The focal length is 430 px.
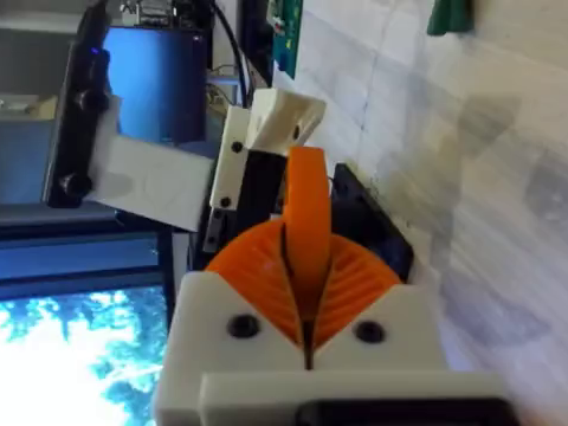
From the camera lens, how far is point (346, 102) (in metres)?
0.582

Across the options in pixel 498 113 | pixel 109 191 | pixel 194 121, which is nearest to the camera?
pixel 498 113

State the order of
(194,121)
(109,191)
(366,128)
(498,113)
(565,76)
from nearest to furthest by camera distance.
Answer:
(565,76) < (498,113) < (109,191) < (366,128) < (194,121)

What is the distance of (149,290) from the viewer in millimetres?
3266

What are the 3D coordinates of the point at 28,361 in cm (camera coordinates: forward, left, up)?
(284.9, 163.6, -95.5)

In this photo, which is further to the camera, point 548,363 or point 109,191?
point 109,191

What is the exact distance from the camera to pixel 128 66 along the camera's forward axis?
5.289 feet

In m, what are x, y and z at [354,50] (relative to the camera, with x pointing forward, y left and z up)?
(0.551, -0.091, 0.210)

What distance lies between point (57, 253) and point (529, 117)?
3406mm

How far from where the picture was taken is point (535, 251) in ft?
0.916

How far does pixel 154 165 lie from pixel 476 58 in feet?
0.861

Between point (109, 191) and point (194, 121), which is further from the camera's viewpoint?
point (194, 121)

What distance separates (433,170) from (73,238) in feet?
10.624

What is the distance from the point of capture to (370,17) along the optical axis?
1.651 feet

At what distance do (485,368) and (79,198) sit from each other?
337 millimetres

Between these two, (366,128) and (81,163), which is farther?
(366,128)

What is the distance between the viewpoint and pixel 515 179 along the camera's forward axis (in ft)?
0.966

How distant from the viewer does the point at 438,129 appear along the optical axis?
37.9 cm

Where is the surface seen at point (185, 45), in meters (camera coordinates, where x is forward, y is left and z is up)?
(1.581, 0.359, 0.611)

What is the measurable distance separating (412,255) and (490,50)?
0.657ft

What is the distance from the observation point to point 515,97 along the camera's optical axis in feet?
0.959

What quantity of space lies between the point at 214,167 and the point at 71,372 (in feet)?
9.944

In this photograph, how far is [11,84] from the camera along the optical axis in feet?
10.340
